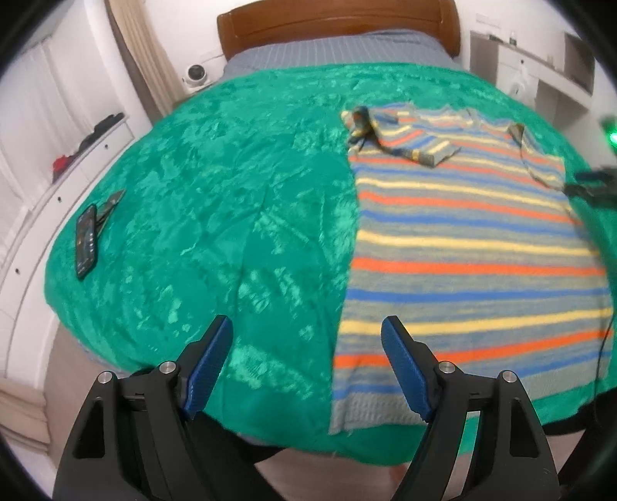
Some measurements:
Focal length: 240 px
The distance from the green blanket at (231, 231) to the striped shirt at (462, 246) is 243 mm.
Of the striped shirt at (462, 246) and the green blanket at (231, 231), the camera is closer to the striped shirt.
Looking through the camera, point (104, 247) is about 307 mm away.
